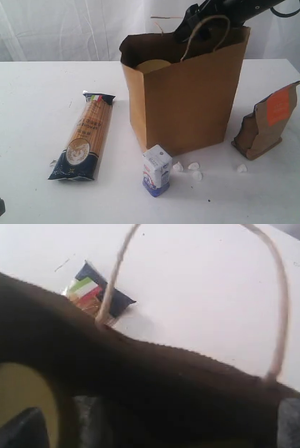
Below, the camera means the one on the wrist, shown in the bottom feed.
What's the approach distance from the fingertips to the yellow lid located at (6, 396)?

approx. 0.060 m

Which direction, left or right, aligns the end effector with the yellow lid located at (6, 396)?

left

